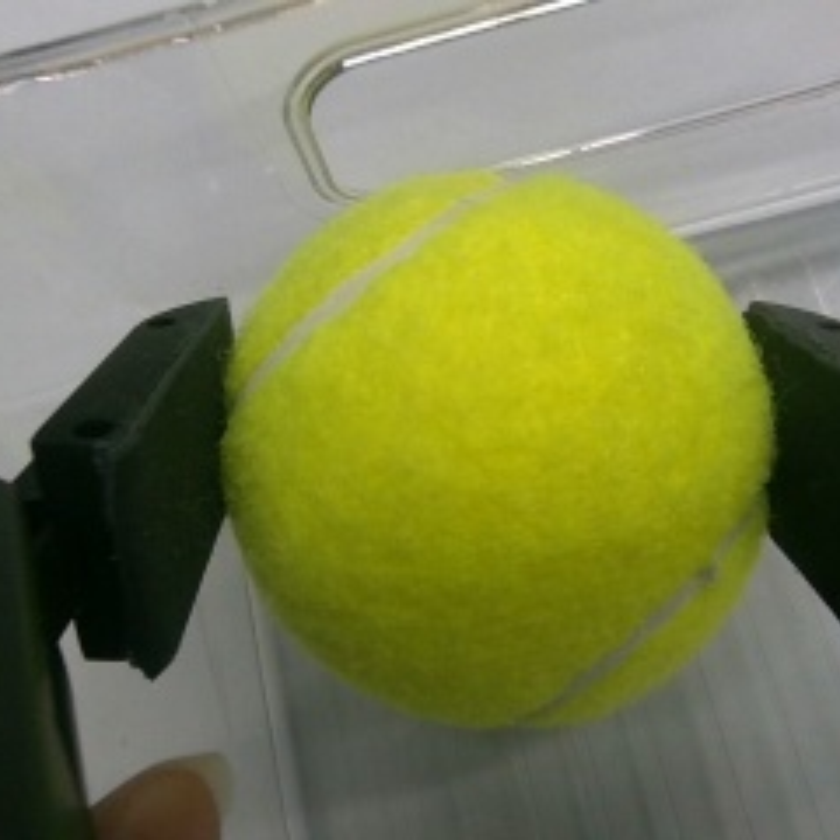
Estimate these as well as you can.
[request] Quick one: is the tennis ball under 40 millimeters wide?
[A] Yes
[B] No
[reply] B
